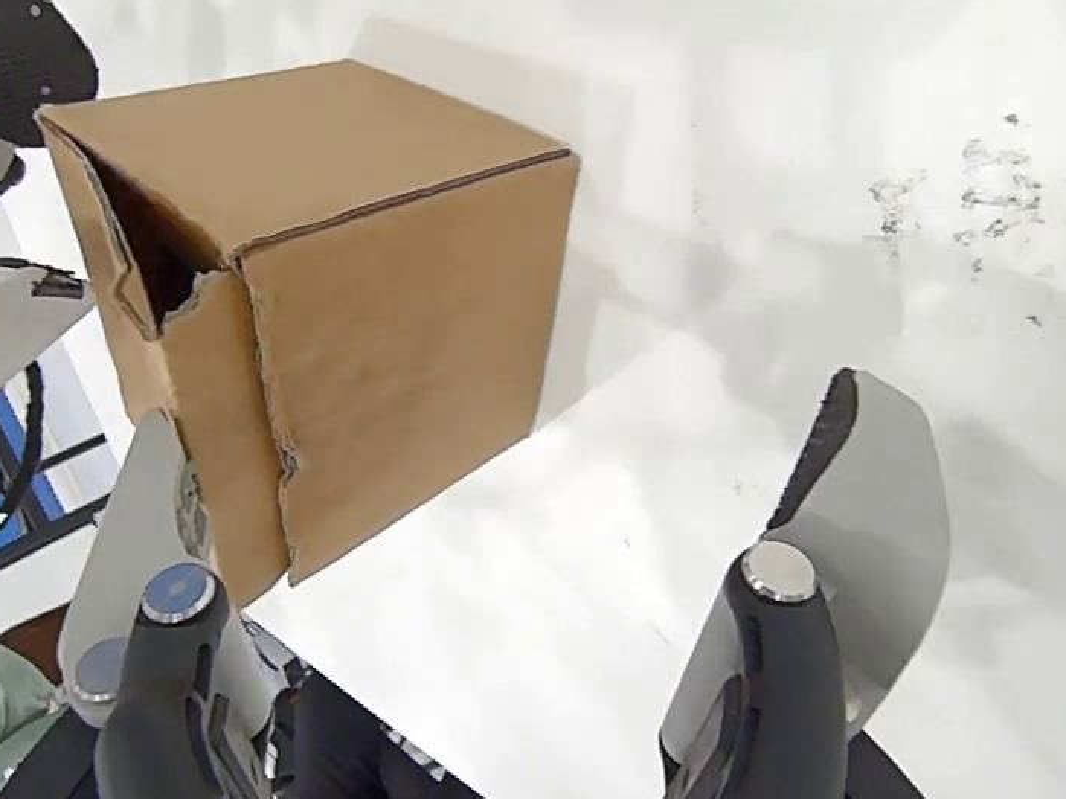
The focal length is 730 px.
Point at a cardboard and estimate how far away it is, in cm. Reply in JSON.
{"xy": [324, 263], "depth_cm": 12.0}
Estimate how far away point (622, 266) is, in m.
0.161
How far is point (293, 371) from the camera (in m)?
0.129
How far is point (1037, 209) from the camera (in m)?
0.102
